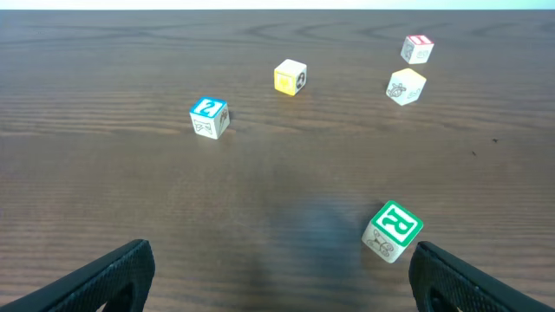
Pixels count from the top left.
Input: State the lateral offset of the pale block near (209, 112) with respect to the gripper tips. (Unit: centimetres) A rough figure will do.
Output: left 7
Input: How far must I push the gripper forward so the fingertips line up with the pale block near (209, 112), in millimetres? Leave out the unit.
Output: 207
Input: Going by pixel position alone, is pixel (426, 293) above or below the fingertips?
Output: below
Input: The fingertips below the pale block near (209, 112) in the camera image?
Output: yes
